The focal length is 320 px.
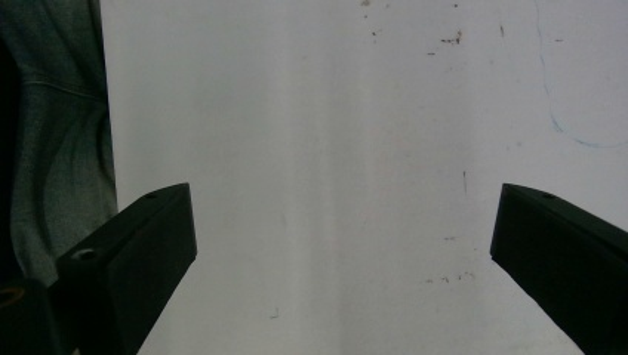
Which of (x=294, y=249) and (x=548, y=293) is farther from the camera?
(x=294, y=249)

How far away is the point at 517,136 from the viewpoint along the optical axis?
218 mm

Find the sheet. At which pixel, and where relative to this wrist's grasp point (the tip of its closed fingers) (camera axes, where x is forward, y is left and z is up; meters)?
(333, 148), offset (0.106, -0.005, 0.026)

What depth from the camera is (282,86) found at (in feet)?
0.722

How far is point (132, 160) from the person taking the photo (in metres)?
0.220

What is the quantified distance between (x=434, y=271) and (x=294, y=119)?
14.0 centimetres

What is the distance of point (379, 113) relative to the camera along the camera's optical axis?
0.718 ft

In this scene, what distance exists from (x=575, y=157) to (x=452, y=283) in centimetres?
12.0

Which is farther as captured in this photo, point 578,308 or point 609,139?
point 609,139

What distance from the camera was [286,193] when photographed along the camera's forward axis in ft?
0.717

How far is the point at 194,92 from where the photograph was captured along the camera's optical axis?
0.724 ft

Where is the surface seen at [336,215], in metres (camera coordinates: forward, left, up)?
(0.218, -0.016, -0.026)

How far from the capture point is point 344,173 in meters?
0.218

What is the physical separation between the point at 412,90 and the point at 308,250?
130 mm

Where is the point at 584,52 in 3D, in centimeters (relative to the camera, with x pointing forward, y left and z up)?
(21.8, -18.5, 8.5)

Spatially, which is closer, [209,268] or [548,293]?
[548,293]

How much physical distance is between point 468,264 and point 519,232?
0.147 m

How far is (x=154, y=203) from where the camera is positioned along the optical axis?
81 millimetres
